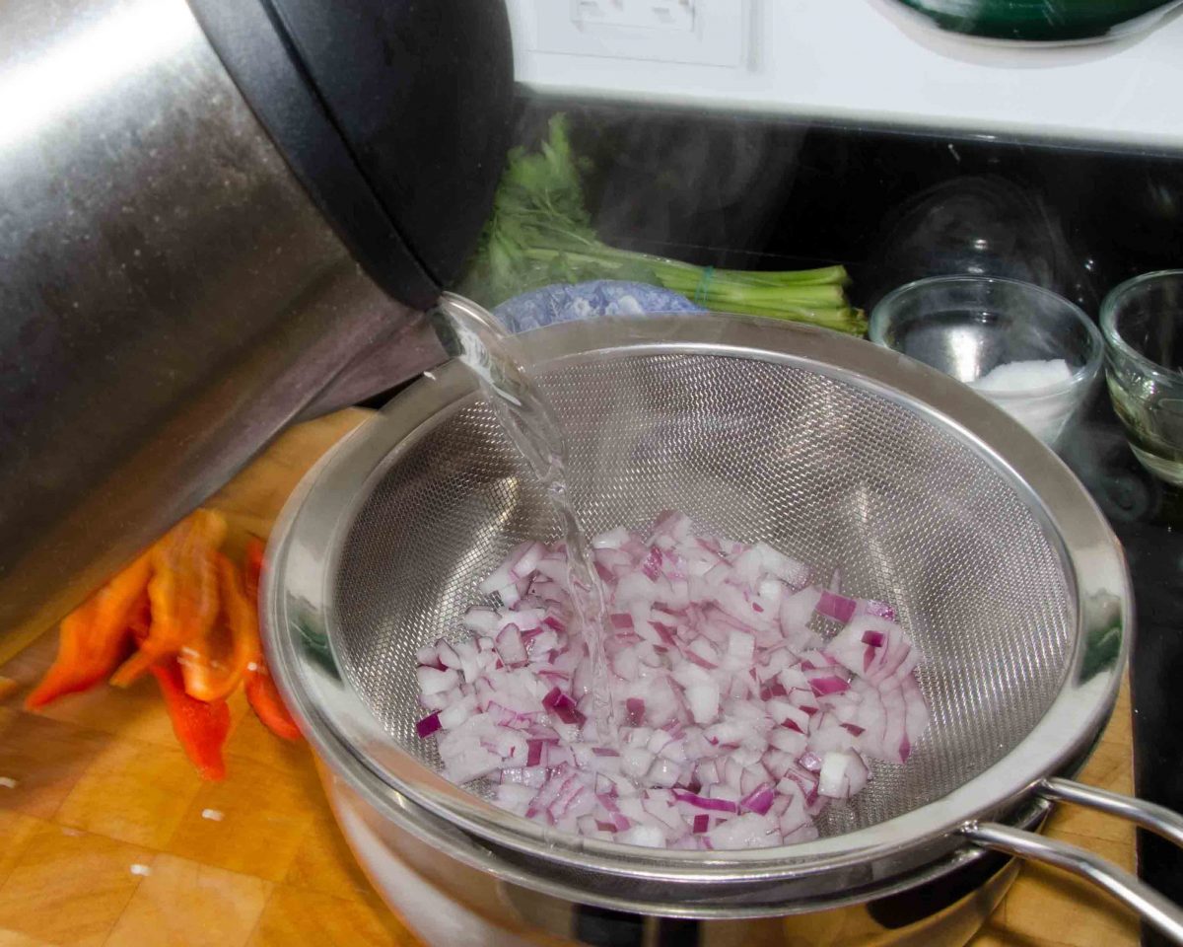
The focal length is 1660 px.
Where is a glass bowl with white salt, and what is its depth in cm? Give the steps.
Pixel: (1000, 344)
Opposite edges: (883, 297), (1094, 385)
Size in the image = √((1094 − 883)² + (385 − 297)²) = 229 px
Real size ≈ 8.1 cm
Depth = focal length × real size ÷ size in the image = 1660 × 8.1 ÷ 229 = 58.7 cm
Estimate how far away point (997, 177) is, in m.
0.581
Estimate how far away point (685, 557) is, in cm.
53.7
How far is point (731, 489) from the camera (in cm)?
55.3
